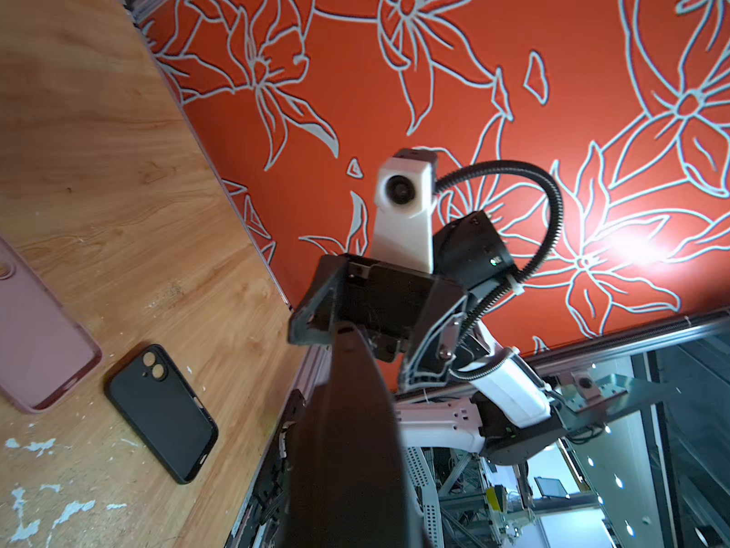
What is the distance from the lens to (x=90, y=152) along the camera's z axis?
0.368m

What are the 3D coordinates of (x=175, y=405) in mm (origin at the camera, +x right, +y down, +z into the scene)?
(-234, 150, 371)

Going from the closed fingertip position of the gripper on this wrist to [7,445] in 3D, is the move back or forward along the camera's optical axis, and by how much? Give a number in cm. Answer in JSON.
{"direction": "forward", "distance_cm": 13.9}

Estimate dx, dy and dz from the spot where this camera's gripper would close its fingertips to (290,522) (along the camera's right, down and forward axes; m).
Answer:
(-0.008, -0.005, -0.039)

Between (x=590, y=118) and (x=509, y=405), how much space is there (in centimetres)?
51.3

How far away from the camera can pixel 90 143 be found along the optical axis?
37.1cm

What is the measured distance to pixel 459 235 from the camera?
29.5 cm

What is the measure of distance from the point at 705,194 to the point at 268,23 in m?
0.890

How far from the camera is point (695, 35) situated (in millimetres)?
524

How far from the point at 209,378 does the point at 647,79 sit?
2.817ft

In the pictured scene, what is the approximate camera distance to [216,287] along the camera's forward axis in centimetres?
50.8

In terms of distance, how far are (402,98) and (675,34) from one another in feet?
1.477

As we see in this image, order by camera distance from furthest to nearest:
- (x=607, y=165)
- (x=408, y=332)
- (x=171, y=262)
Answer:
(x=607, y=165)
(x=171, y=262)
(x=408, y=332)

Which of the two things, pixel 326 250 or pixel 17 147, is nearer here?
pixel 17 147

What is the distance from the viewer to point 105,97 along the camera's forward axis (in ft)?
1.352

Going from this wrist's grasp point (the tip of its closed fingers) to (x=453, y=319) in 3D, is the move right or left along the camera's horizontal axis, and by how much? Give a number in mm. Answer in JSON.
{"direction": "right", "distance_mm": 62}

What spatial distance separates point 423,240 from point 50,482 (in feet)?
1.193

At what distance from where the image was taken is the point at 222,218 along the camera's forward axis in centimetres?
58.0

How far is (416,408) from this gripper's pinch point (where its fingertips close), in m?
0.447

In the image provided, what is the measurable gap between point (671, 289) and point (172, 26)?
1.160 m

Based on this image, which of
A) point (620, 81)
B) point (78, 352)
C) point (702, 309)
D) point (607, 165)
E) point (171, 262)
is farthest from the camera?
point (702, 309)

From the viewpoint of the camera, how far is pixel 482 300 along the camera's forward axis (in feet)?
1.012

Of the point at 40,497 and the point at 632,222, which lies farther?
the point at 632,222

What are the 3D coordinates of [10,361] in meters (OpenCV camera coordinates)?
(-0.303, 0.070, 0.248)

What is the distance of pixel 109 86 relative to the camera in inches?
16.69

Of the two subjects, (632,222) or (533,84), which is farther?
(632,222)

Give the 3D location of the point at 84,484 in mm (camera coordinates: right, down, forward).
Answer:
(-257, 179, 273)
